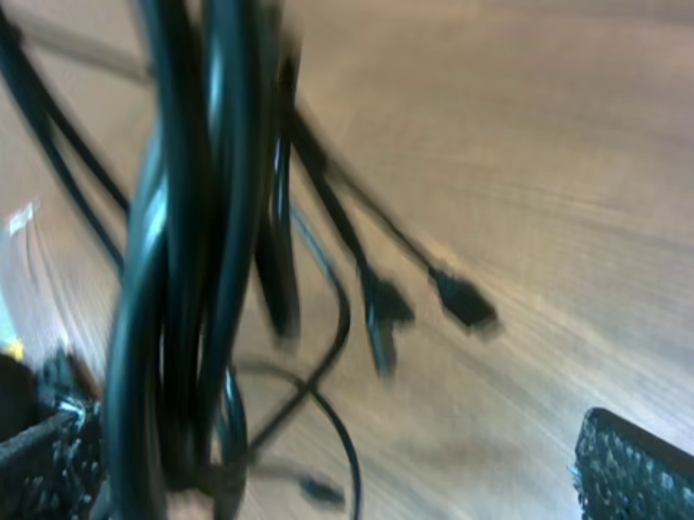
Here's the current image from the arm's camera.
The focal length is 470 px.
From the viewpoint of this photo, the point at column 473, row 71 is 605 millimetres away.
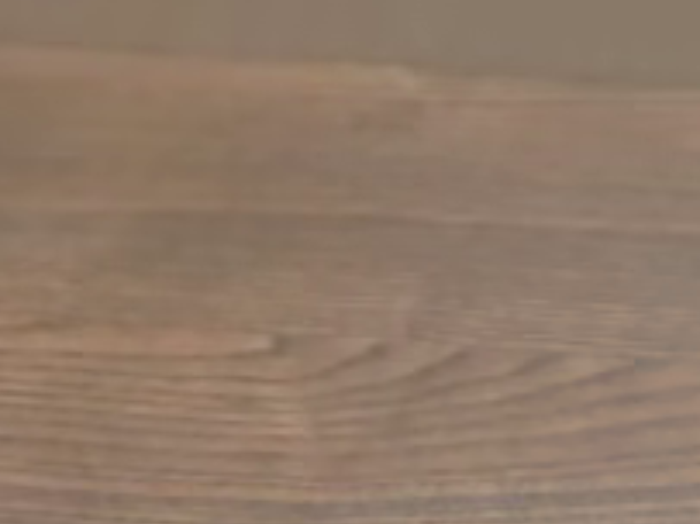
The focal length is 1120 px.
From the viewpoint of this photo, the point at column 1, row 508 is 347 millimetres away.
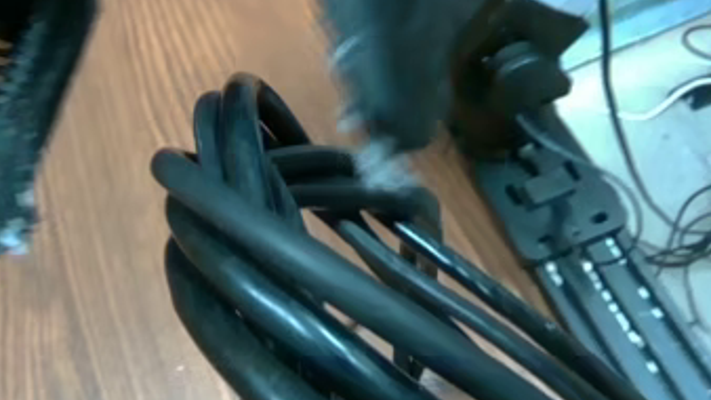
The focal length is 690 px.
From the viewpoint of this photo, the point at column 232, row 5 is 580 millimetres away.
